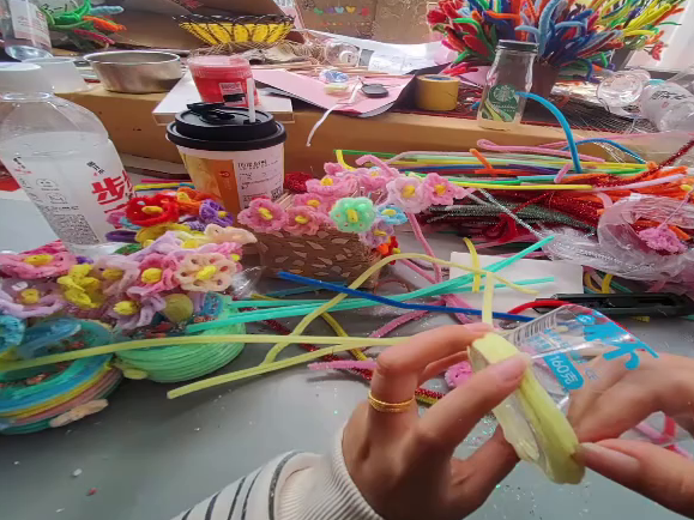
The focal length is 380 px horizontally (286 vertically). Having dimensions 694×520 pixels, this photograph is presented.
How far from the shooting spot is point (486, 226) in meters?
0.437

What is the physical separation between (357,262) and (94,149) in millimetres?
225

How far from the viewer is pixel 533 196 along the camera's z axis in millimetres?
381

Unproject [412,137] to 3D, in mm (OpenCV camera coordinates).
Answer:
(78, -200, 438)

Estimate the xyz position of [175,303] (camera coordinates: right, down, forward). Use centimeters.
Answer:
(-10.1, 3.3, 27.4)

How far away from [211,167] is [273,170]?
4.9cm

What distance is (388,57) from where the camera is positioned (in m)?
0.668

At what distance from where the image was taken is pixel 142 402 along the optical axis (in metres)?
0.302

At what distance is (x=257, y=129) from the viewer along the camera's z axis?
31.3 centimetres

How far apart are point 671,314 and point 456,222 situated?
0.849 feet

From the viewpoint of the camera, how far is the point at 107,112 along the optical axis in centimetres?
62.2

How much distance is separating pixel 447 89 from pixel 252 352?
46.2 cm

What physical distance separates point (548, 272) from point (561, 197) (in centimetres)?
10.9

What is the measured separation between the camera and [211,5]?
0.726m

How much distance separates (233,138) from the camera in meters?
0.308

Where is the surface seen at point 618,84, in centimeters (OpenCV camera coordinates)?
(47.5, -41.2, 53.5)

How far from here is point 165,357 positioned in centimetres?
28.5
